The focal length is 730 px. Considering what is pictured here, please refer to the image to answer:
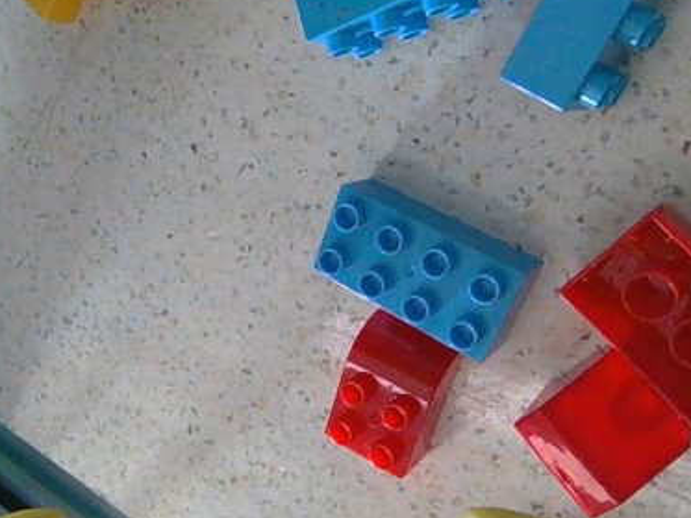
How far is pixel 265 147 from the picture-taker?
0.269 meters

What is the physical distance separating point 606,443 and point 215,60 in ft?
0.609

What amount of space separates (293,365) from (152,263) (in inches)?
3.13

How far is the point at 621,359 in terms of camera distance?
0.680 ft

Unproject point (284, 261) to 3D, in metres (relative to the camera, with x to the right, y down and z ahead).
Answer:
(-0.024, 0.001, 0.274)

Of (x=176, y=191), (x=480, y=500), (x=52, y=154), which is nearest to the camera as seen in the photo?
(x=480, y=500)

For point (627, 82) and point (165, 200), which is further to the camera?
point (165, 200)

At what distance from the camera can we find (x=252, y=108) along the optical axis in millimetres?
268

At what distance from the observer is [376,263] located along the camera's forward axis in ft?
0.766

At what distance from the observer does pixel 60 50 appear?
0.313 m

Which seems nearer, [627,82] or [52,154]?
[627,82]

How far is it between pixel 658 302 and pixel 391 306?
75 mm

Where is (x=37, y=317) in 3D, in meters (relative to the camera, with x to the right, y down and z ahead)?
(-0.159, 0.030, 0.357)

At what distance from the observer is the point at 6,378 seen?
38.2 cm

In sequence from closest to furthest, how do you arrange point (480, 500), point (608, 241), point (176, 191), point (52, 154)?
point (608, 241) < point (480, 500) < point (176, 191) < point (52, 154)

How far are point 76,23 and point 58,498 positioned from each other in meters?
0.252

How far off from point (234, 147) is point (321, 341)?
8.1 cm

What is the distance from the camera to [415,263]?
0.748 ft

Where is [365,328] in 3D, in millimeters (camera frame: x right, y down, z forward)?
(6, 23, 247)

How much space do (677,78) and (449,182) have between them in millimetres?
68

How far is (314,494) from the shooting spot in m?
0.289

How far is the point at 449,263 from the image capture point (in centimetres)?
21.7

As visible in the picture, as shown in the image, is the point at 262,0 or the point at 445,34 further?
the point at 262,0
